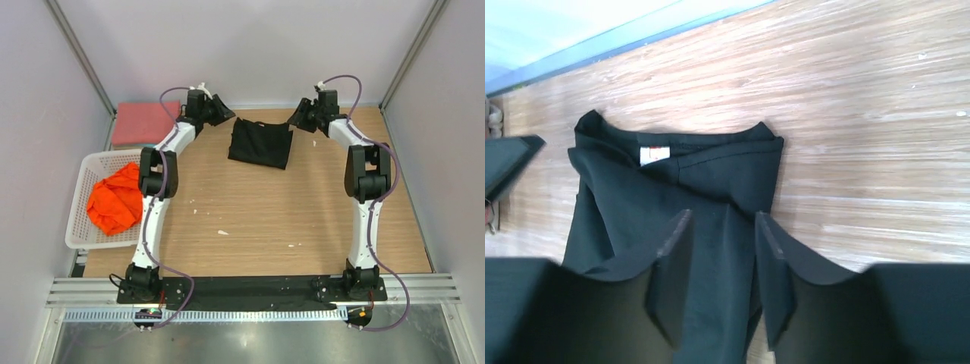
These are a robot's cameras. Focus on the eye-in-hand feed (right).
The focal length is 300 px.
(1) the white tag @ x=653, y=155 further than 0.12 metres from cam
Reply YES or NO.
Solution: YES
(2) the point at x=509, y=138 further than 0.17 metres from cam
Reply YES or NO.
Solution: YES
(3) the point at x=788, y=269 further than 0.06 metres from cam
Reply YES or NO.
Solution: YES
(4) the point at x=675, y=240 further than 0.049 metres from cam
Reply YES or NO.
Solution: YES
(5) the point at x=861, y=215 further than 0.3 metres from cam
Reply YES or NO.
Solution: NO
